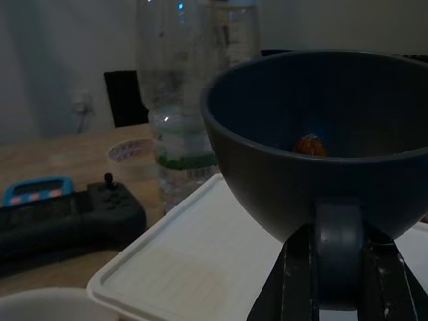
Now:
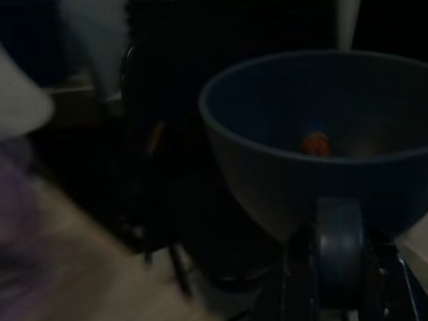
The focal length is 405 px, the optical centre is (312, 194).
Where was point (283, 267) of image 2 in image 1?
on the gripper
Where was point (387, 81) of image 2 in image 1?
moved
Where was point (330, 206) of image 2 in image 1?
on the gripper
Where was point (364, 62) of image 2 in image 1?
moved
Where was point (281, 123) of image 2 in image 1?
moved
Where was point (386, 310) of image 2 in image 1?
on the gripper
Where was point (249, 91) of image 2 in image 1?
moved
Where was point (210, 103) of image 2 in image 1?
on the gripper
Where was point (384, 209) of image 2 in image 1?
on the gripper
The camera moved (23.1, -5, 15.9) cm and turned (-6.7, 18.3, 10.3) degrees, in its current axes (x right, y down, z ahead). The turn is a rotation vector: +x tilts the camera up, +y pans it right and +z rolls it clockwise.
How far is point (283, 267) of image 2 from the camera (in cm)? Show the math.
Same point in image 1: it moves with the camera, so can't triangulate
Depth ≈ 8.7 cm
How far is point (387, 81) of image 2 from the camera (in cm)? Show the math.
Same point in image 1: it moved, so can't triangulate
Depth ≈ 18.2 cm
